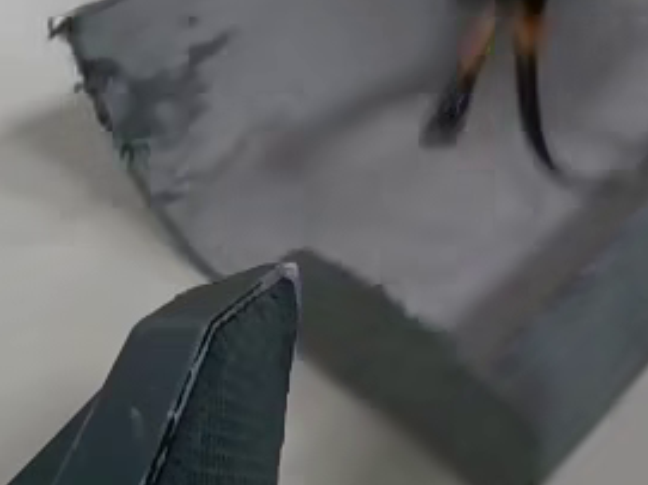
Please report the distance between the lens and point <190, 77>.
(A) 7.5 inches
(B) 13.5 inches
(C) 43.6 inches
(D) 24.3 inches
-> (A)
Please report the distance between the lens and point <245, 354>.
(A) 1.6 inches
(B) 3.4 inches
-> (B)
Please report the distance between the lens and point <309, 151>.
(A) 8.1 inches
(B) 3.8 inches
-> (A)
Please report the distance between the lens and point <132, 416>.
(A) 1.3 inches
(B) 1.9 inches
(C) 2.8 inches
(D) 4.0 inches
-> (C)
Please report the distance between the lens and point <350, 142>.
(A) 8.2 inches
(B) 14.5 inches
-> (A)
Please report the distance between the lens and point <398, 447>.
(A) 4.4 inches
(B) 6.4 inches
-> (B)
